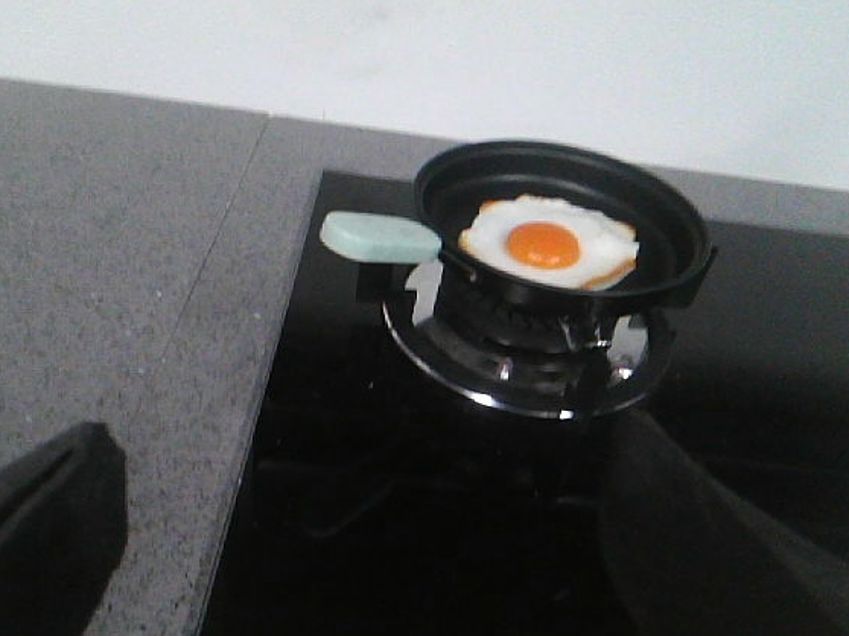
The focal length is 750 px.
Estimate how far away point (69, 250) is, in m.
0.481
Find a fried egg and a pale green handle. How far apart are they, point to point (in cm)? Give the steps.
Fried egg: pixel (545, 241), depth ≈ 41.1 cm
Pale green handle: pixel (365, 238), depth ≈ 31.9 cm
Offset across the image ≈ 9.6 cm
Depth offset = 41.1 - 31.9 = 9.2 cm
Total distance = √(offset across the image² + depth offset²) = √(9.6² + 9.2²) = 13.3 cm
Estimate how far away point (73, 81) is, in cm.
66.4
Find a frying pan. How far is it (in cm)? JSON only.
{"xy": [470, 175], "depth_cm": 46.4}
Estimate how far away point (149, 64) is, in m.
0.651
